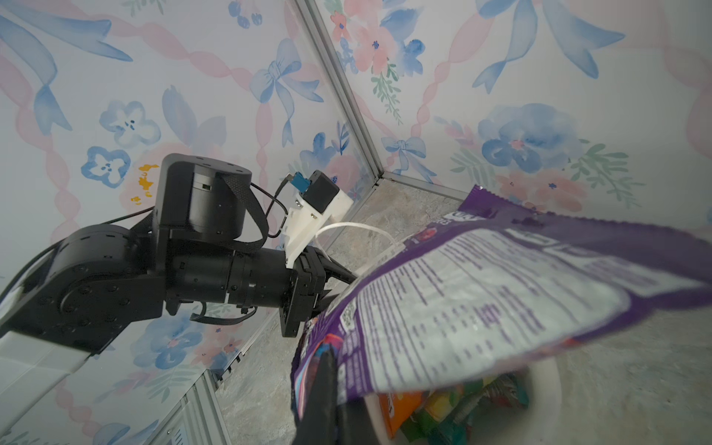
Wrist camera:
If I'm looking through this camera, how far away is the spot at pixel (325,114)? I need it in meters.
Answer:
0.654
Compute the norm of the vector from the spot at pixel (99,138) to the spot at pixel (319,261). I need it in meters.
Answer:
0.412
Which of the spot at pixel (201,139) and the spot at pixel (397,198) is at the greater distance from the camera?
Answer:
spot at pixel (397,198)
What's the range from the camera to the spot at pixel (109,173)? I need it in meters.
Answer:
0.415
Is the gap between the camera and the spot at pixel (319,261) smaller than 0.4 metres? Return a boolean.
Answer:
true
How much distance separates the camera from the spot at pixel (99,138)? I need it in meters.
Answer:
0.394
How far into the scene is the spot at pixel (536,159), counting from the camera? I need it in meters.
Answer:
0.447
